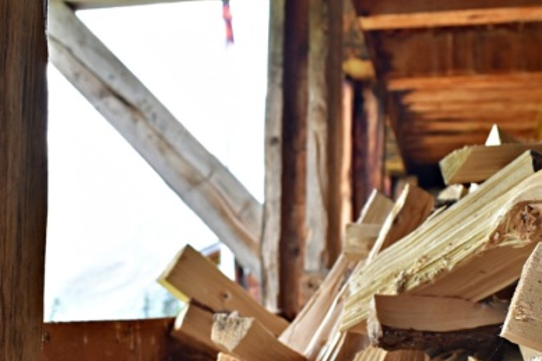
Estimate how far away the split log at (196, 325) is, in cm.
315.0
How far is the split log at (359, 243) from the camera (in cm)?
292.8
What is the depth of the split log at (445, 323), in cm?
198.5
